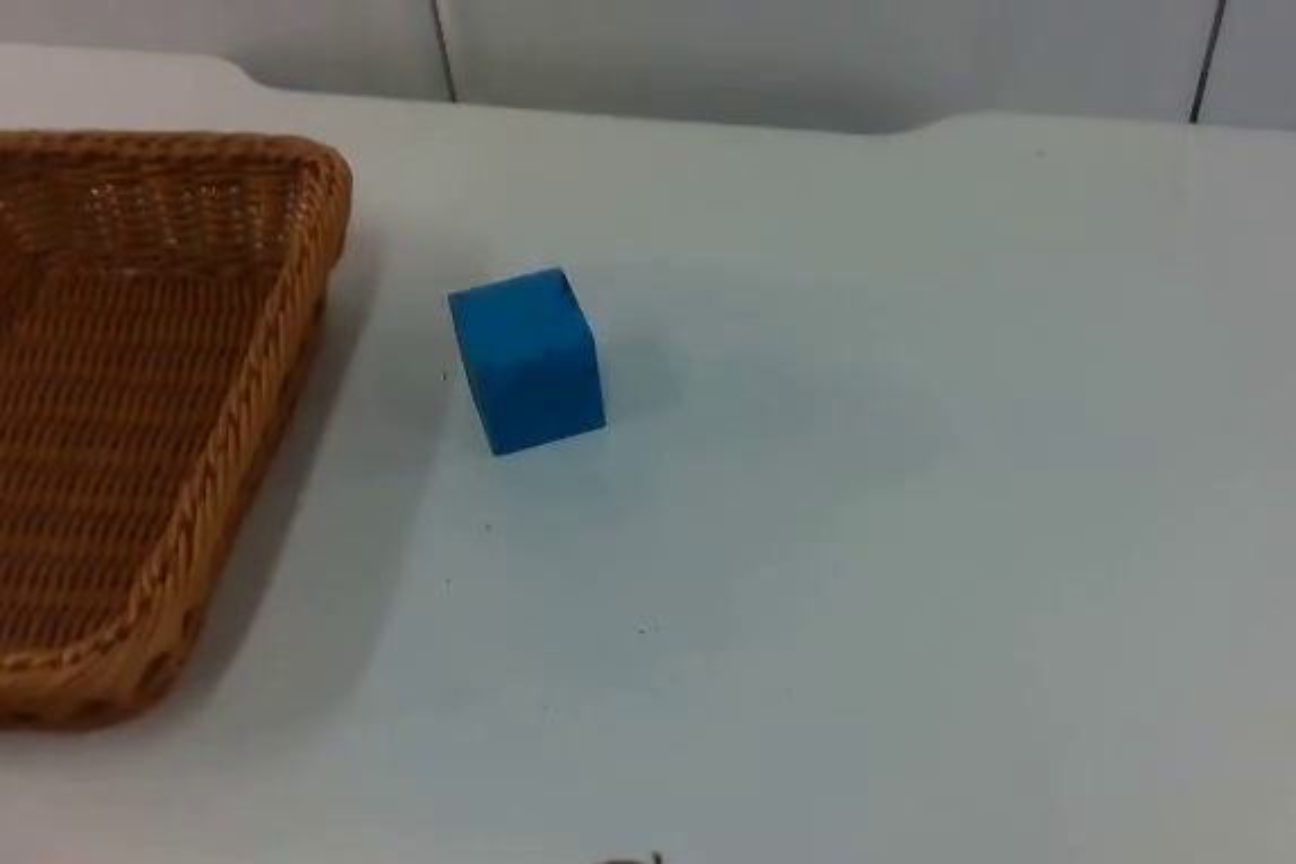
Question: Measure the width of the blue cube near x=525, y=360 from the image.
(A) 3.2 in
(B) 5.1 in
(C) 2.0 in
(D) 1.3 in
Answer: C

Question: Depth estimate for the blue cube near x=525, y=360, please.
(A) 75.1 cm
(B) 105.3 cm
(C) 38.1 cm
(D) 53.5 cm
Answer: D

